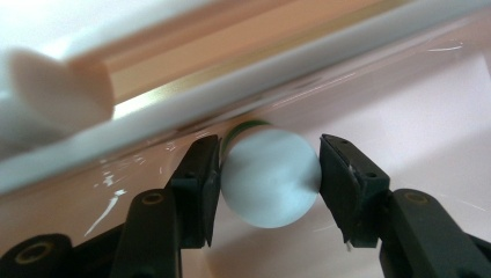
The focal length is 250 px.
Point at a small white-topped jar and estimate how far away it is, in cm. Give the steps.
Position in the image: (270, 176)
Edge pixels: (221, 178), (320, 178)
Size in the image = 320 - 221 = 99 px
Actual size ~ 3.7 cm
Depth = focal length * actual size / size in the image = 250 * 3.7 / 99 = 9.3 cm
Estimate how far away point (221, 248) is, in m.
0.158
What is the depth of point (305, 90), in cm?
14.7
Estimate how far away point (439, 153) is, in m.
0.154
